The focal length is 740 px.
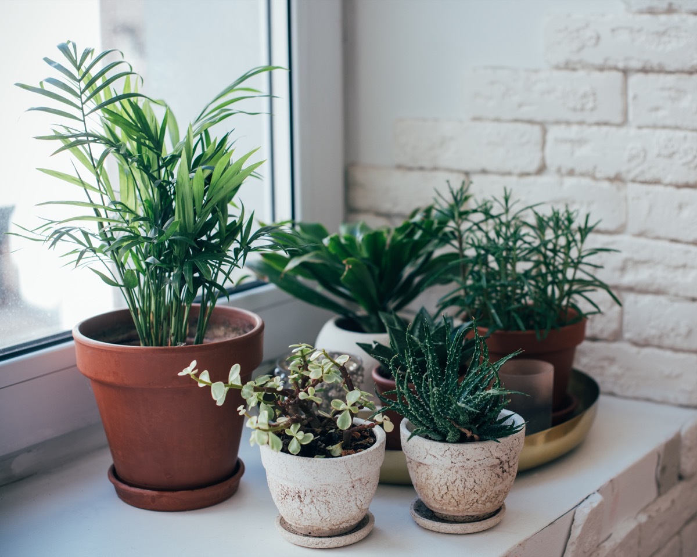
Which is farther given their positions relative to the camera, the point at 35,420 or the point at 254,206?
the point at 254,206

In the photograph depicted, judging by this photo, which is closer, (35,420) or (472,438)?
(472,438)

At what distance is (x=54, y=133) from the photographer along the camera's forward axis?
818 millimetres

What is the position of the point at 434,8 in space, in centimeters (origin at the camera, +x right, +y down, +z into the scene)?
(14, -45, 124)

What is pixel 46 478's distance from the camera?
3.11 feet

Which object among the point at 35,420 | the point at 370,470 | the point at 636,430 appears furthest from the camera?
the point at 636,430

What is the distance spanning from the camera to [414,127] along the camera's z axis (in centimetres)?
129

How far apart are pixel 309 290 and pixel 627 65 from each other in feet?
1.91

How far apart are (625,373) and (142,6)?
3.04 ft

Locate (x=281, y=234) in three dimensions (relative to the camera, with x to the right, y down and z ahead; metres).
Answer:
(-0.08, -0.05, 0.84)

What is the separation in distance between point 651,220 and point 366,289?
0.45 metres

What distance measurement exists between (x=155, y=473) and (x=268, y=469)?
0.16 metres

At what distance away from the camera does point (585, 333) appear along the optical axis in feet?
3.84

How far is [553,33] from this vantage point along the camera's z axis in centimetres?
113

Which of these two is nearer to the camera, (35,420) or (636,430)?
(35,420)

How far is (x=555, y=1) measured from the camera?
1133 mm

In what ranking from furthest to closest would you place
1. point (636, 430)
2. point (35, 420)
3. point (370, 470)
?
point (636, 430), point (35, 420), point (370, 470)

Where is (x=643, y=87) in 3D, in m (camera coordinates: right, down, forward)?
(0.44, -0.28, 1.09)

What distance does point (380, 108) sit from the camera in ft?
4.39

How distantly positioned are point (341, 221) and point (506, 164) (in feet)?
1.10

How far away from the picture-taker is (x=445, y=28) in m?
1.24

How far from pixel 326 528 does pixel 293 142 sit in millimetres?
728

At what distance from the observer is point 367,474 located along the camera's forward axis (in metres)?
0.75
